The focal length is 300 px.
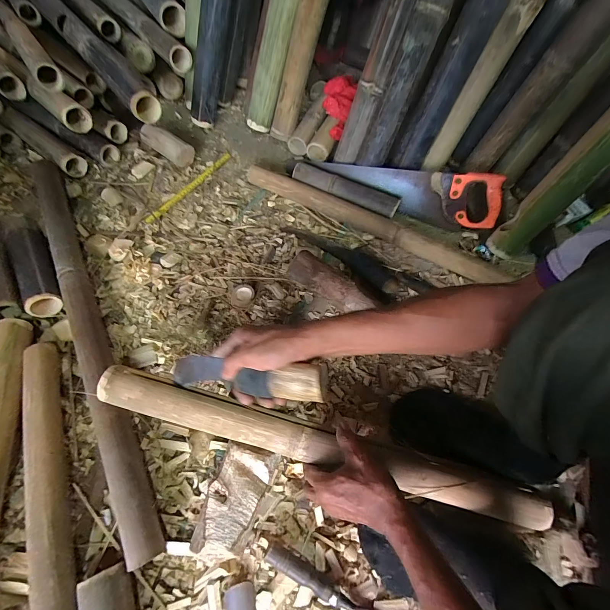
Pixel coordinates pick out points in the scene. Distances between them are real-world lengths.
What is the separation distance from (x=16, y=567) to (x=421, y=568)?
1.751 feet

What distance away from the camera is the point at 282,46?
2.293 feet

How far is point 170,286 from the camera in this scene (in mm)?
622

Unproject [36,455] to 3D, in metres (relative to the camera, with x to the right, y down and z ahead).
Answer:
(-0.387, 0.218, 0.439)

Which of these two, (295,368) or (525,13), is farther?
(525,13)

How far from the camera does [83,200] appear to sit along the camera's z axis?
0.734 m

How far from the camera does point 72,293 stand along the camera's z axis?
0.553m

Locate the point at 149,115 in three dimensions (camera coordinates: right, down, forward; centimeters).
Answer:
(-33.7, -41.0, 65.6)

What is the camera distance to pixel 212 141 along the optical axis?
84.4 centimetres

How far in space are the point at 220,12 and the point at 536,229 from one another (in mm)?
830

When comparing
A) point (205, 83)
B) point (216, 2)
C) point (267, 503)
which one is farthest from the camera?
point (205, 83)

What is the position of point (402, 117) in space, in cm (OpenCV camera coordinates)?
(21.0, -40.1, 65.0)

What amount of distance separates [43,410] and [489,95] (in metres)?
1.035

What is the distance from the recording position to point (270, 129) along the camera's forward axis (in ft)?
2.713

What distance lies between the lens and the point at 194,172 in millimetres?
786

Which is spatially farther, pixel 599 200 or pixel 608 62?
pixel 599 200

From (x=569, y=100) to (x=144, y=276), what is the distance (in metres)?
0.933

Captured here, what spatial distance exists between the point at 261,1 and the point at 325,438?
1006mm

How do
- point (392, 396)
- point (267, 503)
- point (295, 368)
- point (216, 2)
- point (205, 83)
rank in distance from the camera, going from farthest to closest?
point (205, 83)
point (216, 2)
point (392, 396)
point (267, 503)
point (295, 368)

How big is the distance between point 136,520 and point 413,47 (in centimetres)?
90.5

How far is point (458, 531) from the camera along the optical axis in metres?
0.425

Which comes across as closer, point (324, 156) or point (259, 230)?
point (259, 230)

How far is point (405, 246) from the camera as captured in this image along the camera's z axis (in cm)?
66.5
